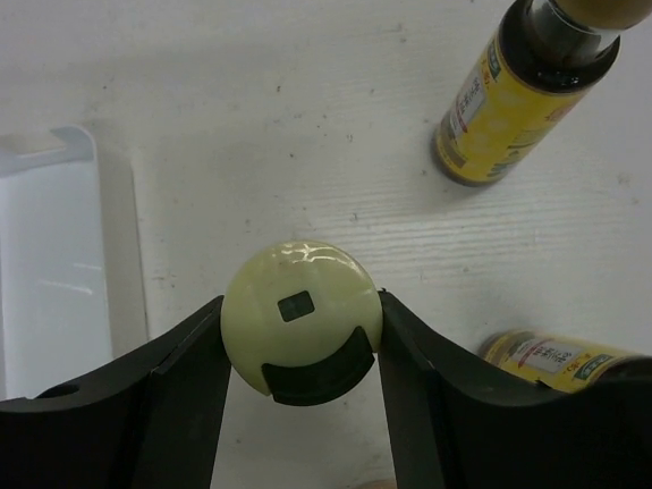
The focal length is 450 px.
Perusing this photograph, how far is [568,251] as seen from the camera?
23.4 cm

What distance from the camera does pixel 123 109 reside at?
0.841ft

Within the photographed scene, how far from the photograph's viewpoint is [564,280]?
0.232 m

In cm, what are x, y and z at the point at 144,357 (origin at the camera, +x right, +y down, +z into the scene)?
(-3.8, 2.4, 9.2)

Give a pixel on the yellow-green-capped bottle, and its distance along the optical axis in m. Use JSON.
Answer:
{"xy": [295, 276], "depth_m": 0.119}

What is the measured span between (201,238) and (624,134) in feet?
0.778

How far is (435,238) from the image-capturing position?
0.238 m

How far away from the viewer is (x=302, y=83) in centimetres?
25.5

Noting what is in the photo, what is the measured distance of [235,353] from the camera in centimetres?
12.0

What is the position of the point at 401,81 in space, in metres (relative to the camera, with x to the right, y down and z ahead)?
(0.043, -0.092, 0.252)

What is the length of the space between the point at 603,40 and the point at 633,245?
15.1 centimetres

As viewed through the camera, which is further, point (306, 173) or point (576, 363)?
point (306, 173)

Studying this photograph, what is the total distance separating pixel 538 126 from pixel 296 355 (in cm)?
12.1

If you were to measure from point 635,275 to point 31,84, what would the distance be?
356mm

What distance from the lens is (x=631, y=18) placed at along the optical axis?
0.363 feet

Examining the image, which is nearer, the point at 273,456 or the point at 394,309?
the point at 394,309

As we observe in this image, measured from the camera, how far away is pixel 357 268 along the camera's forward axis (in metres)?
0.122

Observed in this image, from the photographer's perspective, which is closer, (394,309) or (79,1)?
(394,309)

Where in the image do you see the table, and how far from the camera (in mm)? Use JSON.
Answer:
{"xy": [238, 85], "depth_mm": 256}
